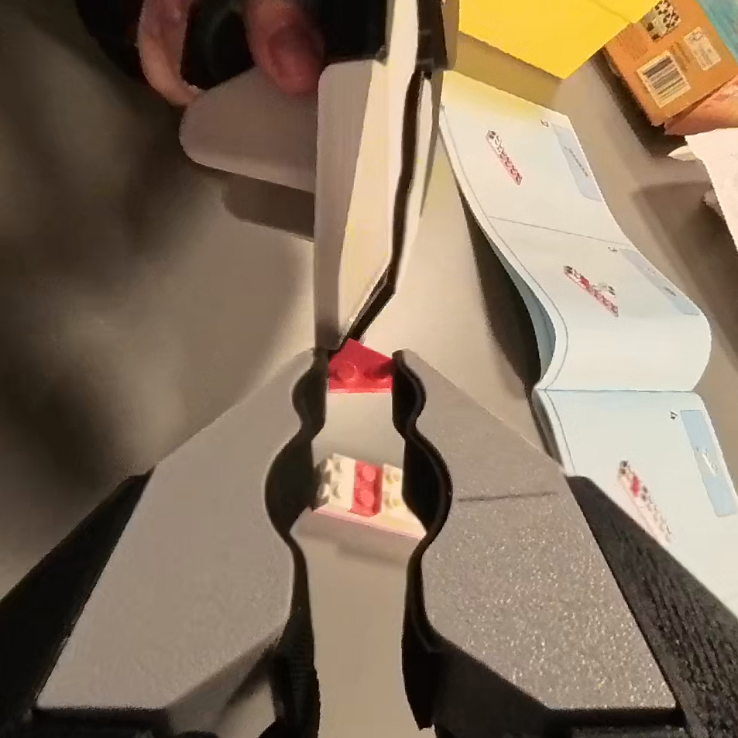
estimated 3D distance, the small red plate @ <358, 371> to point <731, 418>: 28.7 cm.
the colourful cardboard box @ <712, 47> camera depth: 43.7 cm.
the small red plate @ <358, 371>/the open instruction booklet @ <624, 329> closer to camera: The small red plate.
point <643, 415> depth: 29.8 cm.
